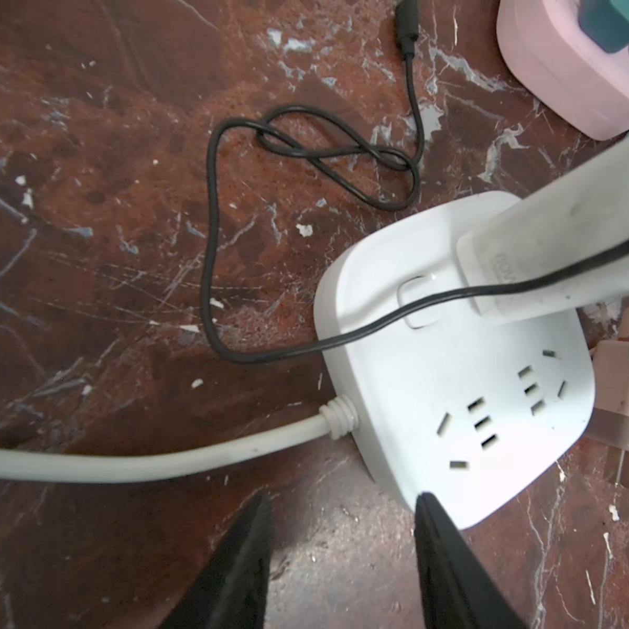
### Which of the white plug at 606,217 and the pink socket at 588,71 is the closer one to the gripper's fingertips? Format: JSON
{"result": "white plug"}

### Answer farther or closer: relative to the camera, which way must the white socket at 469,391 move to reach the white plug at 606,217? Format: JSON
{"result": "closer"}

### Is the pink socket at 588,71 down or up from the white socket at 469,391 as it appears in the image? Format: JSON
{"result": "up"}

### Compared to the pink socket at 588,71, does the white socket at 469,391 lie to the left or the right in this wrist-camera image? Format: JSON
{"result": "left"}

